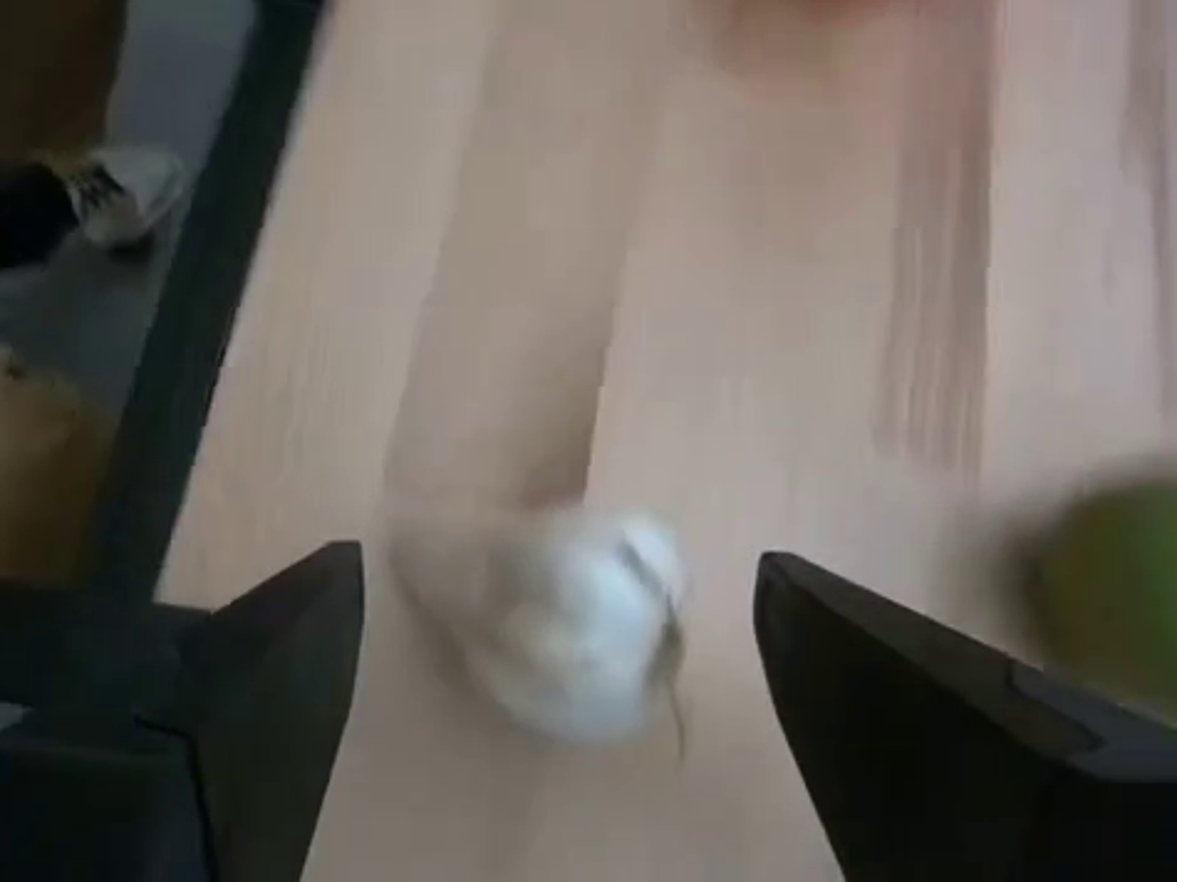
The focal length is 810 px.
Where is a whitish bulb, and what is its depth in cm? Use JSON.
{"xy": [551, 588], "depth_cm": 14.8}
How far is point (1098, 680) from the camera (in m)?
0.167
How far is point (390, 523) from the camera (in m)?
0.193
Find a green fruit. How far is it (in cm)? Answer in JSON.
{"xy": [1158, 561], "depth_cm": 15.1}
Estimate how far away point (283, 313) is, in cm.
20.3
